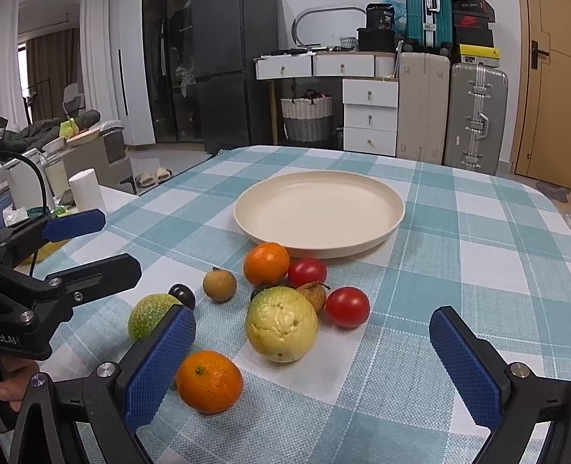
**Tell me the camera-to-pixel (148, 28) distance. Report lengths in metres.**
2.270

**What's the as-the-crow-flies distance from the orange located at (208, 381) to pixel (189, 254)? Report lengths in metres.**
0.195

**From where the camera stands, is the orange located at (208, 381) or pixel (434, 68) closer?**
orange located at (208, 381)

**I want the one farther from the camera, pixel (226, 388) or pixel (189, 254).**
pixel (189, 254)

